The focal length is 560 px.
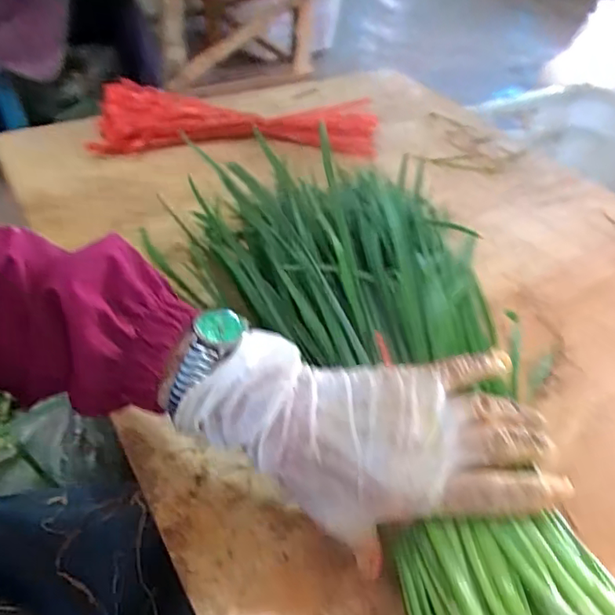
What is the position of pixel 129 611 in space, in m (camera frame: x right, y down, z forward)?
(-0.126, 0.216, 0.401)

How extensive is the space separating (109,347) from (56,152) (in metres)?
0.470

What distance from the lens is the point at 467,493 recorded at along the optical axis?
0.260 meters

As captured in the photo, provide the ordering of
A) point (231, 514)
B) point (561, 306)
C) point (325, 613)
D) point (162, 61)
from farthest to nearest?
point (162, 61) > point (561, 306) > point (231, 514) > point (325, 613)

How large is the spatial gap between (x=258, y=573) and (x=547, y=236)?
458 millimetres

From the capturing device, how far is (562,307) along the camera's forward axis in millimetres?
507

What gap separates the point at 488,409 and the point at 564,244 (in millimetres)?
368

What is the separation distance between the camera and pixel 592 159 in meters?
1.088

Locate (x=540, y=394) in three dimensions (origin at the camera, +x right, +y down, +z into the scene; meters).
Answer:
(0.176, 0.066, 0.427)

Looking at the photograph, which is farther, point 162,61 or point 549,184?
point 162,61

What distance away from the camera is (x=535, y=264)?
0.557m

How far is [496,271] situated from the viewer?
0.541 metres

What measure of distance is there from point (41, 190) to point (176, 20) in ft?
3.703

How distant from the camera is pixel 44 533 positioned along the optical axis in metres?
0.431

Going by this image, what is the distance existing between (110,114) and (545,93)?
0.772 meters

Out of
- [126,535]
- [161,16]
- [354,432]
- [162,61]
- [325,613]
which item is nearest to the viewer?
[354,432]

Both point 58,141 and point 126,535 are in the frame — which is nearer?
point 126,535

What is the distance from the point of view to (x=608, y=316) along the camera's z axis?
0.504m

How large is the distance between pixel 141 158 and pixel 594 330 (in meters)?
0.503

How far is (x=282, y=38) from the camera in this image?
185.5cm

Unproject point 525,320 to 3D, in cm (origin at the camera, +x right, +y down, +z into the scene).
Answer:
(18.4, 1.1, 47.8)

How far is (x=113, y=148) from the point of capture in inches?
26.63

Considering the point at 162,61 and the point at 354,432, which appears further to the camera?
the point at 162,61
